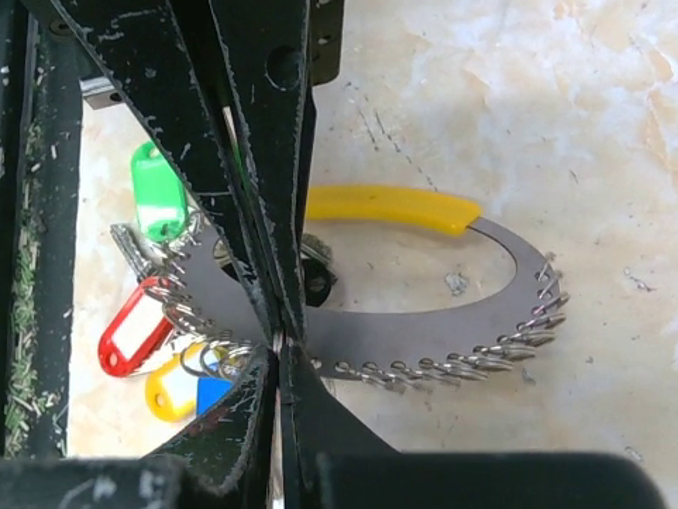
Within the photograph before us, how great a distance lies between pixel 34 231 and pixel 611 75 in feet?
0.874

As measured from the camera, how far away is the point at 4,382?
24.3 centimetres

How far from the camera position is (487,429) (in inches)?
8.02

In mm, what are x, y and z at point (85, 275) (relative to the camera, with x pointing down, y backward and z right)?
(9, -236, -112)

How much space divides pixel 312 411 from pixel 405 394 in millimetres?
120

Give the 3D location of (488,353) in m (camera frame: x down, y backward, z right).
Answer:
(0.029, -0.161, 0.043)

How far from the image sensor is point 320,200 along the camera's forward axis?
0.731ft

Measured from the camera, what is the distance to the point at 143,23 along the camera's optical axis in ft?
0.330

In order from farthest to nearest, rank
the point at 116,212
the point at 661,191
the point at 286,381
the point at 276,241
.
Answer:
the point at 116,212 → the point at 661,191 → the point at 276,241 → the point at 286,381

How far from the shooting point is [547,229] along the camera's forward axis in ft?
0.716

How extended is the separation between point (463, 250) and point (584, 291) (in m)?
0.046

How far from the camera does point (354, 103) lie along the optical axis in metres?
0.240

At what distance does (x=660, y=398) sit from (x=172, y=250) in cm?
18.8

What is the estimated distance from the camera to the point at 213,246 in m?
0.204

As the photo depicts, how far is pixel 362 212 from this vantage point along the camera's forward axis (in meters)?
0.220

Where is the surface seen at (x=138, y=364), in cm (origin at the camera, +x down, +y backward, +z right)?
(4.6, -22.2, -8.3)

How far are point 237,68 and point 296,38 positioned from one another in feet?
0.043

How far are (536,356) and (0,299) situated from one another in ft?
0.770

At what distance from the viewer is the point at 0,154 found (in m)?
0.255

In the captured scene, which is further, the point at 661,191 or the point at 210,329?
the point at 661,191

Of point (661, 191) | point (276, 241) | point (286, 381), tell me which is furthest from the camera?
point (661, 191)

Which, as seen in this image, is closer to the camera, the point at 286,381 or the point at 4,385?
the point at 286,381
